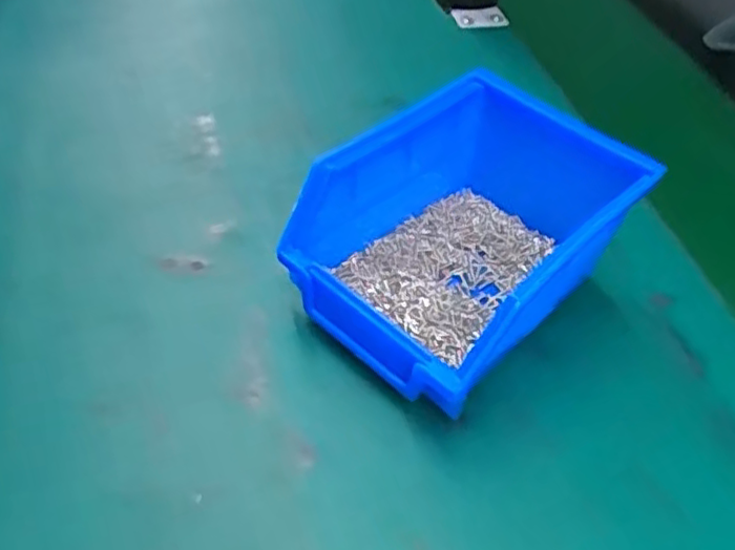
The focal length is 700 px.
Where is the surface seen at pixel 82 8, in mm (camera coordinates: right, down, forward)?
(-210, -196, 516)

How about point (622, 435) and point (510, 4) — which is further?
point (510, 4)

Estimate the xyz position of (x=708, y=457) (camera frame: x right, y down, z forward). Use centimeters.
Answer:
(14.3, 7.6, 29.4)

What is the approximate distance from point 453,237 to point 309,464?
14.3 cm

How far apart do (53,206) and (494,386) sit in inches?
10.01

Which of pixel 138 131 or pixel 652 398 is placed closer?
pixel 652 398

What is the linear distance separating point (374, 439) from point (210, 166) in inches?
7.82

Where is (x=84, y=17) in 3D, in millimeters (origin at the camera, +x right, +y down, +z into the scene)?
(-203, -185, 503)

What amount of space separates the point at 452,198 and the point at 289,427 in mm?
159

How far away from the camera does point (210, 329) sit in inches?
12.75

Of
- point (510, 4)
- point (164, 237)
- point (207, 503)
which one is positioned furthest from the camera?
point (510, 4)

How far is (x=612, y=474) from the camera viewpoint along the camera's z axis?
0.283 m

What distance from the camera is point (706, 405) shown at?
0.310 m

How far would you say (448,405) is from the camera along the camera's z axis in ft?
0.908

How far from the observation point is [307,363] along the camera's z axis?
1.058 feet

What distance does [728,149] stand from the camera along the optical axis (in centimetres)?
48.2

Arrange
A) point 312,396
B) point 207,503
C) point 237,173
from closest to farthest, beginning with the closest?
point 207,503 → point 312,396 → point 237,173

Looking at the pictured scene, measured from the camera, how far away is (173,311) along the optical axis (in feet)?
1.084

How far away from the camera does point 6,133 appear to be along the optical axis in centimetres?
42.7

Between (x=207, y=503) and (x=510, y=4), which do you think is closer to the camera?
(x=207, y=503)

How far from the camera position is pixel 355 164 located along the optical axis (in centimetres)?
31.3

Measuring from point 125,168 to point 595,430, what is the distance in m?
0.288

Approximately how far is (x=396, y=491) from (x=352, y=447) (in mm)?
27
